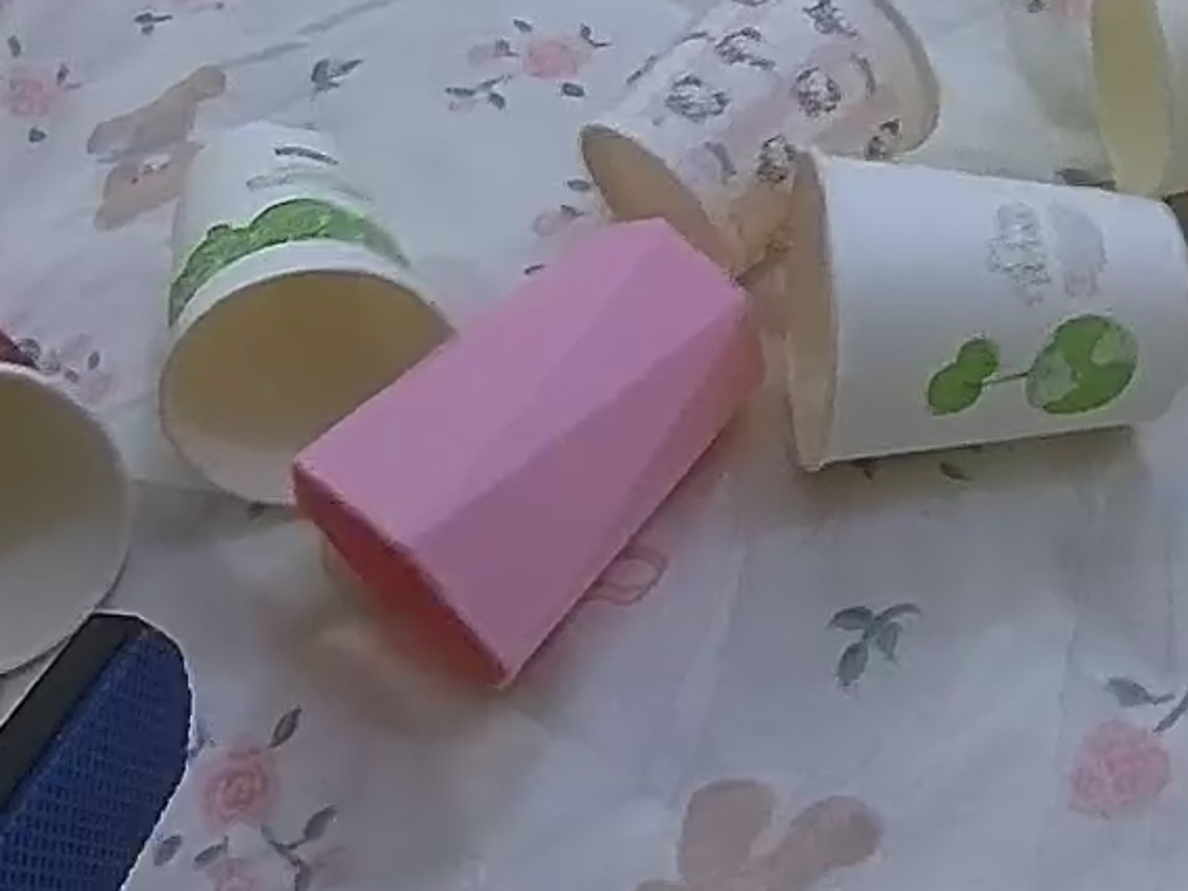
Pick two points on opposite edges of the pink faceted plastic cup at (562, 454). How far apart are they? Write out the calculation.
Physical size ≈ 5.6 cm
Edges: (461, 331), (631, 538)
Size in pixels = √((631 - 461)² + (538 - 331)²) = 268 px
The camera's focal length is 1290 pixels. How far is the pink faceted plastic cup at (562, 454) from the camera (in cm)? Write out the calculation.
Depth = focal length × physical size / size in pixels = 1290 × 5.6 / 268 = 27.0 cm
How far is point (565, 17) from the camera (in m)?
0.417
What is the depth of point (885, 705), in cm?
25.8
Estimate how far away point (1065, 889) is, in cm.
22.3
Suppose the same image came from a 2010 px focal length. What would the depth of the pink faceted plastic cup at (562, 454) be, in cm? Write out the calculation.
Depth = focal length × physical size / size in pixels = 2010 × 5.6 / 268 = 42.0 cm
